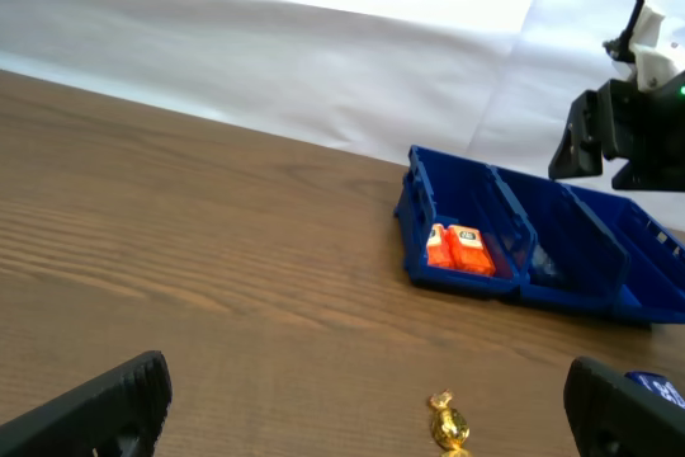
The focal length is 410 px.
Query: Say how the jaws should travel, in their own frame, to arrive at the gold-wrapped candy at (448, 425). (in cm) Round it. Reply in plain English.
Result: 5 cm right, 16 cm down and 11 cm forward to get there.
